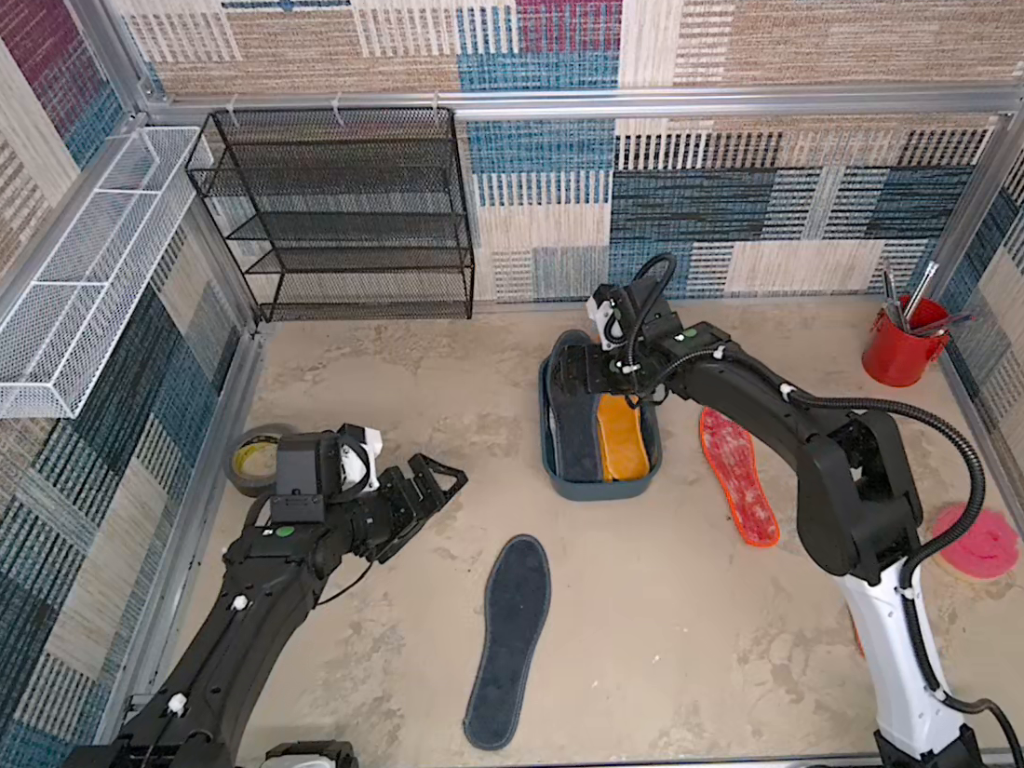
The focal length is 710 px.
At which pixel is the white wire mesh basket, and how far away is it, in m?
(54, 344), 0.730 m
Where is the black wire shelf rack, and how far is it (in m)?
(324, 208), 1.105 m
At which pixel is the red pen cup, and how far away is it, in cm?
(902, 342), 105.0 cm
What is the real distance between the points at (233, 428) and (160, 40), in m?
0.550
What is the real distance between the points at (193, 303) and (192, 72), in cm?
34.7
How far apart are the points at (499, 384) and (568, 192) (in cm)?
32.2
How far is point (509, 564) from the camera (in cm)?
92.6
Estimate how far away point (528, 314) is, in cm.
124.8
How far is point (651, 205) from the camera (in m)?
1.120
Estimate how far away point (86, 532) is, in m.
0.840
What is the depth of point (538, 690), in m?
0.836
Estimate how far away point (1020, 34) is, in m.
0.912
